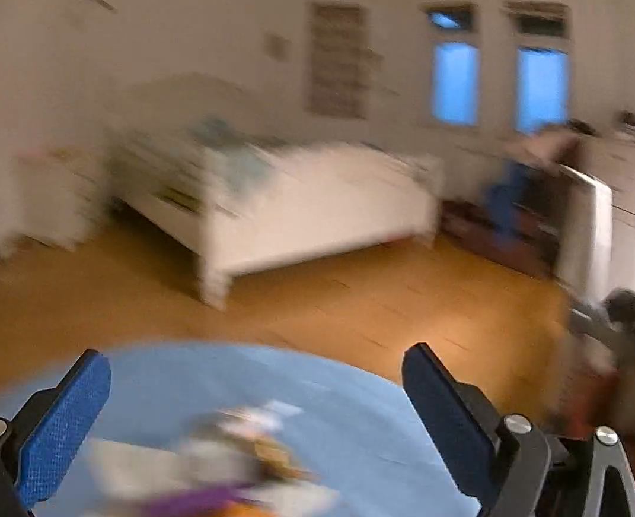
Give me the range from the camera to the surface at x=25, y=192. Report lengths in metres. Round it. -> 1.88 metres
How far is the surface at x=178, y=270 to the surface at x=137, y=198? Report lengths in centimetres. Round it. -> 76 centimetres
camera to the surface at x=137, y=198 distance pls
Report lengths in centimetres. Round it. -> 228 centimetres
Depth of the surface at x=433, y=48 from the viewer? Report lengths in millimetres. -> 3384 millimetres
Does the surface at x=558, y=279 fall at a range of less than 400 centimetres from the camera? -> yep
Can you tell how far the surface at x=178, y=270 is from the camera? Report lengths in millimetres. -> 1929 millimetres
